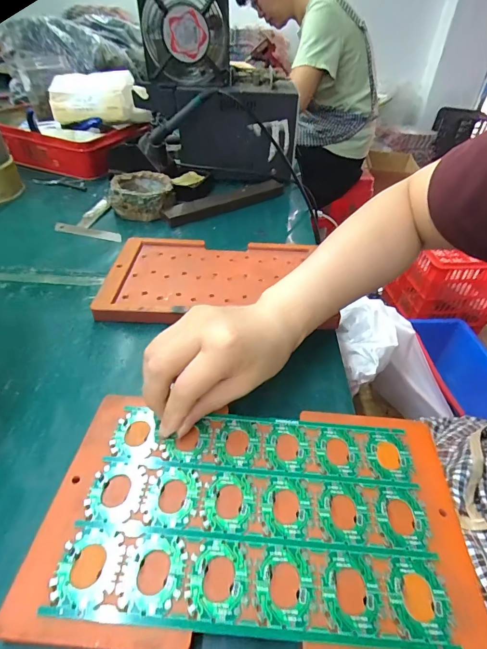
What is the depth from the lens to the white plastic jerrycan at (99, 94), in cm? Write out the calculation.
Edges: (52, 114), (149, 111)
True span across the view ≈ 15.9 cm
Span in the image = √((149 − 52)² + (114 − 111)²) = 97 px
Focal length ≈ 360 px
Depth = focal length × true span / span in the image = 360 × 15.9 / 97 = 59.0 cm
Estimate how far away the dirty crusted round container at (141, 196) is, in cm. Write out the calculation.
Edges: (107, 196), (174, 196)
True span across the view ≈ 9.5 cm
Span in the image = 174 − 107 = 67 px
Depth = focal length × true span / span in the image = 360 × 9.5 / 67 = 51.0 cm
